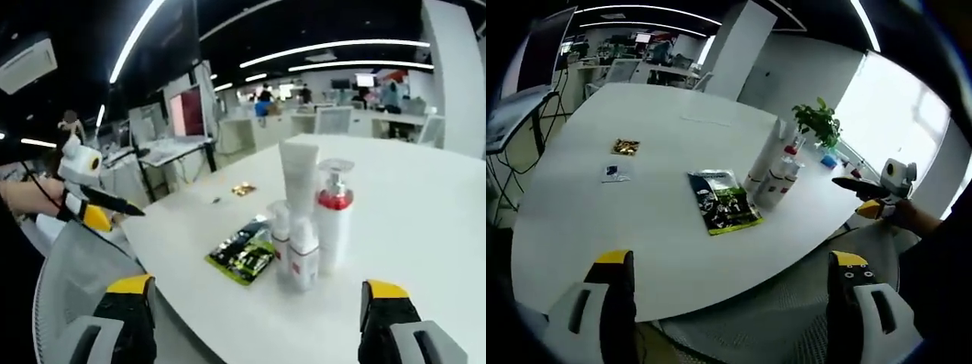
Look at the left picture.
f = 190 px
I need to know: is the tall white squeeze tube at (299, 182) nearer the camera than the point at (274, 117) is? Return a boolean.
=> True
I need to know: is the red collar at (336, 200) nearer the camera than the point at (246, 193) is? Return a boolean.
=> True
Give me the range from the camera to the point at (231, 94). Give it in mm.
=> Around 5129 millimeters.
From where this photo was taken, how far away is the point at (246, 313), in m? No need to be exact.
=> Around 0.21 meters.
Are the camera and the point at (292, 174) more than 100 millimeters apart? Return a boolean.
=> True
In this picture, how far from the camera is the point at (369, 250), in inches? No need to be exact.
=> Around 10 inches.
